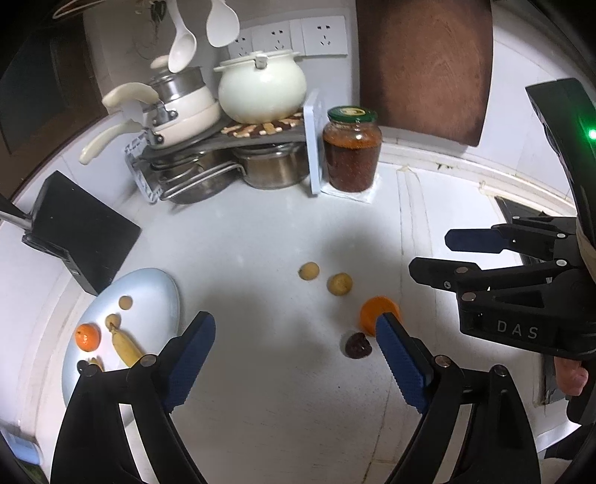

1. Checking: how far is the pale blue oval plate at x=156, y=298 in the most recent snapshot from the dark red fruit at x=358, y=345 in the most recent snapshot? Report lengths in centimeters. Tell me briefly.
Around 28.5 centimeters.
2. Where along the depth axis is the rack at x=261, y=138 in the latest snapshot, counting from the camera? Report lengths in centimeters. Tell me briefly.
It's 31.8 centimeters away.
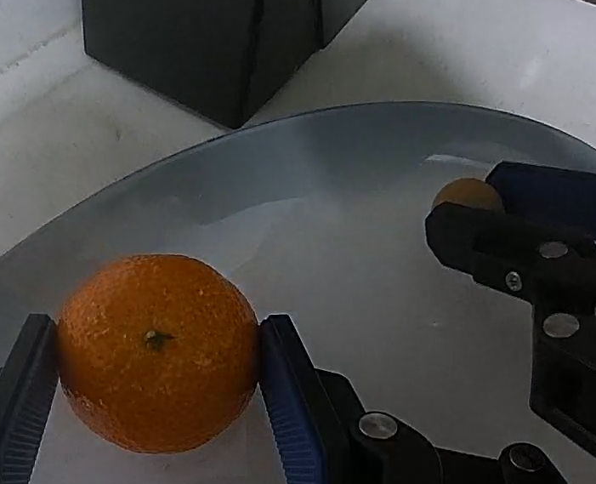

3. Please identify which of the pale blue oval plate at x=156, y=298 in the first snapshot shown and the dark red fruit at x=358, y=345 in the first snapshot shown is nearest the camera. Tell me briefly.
The dark red fruit is the nearer one.
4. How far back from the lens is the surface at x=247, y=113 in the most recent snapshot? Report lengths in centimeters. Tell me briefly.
The camera is 19.2 centimeters from the surface at x=247, y=113 in the most recent snapshot.
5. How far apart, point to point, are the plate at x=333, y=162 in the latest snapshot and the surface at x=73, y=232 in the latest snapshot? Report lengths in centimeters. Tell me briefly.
approx 8.6 centimeters
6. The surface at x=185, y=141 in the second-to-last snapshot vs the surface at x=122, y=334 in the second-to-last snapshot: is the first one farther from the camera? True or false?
True.
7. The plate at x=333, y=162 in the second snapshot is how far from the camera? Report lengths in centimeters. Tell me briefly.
The depth is 17.3 centimeters.
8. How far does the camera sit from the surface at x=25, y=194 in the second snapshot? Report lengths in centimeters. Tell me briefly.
The surface at x=25, y=194 in the second snapshot sits about 16.9 centimeters away.
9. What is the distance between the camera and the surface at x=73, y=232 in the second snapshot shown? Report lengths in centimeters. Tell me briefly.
Looks like 13.8 centimeters.
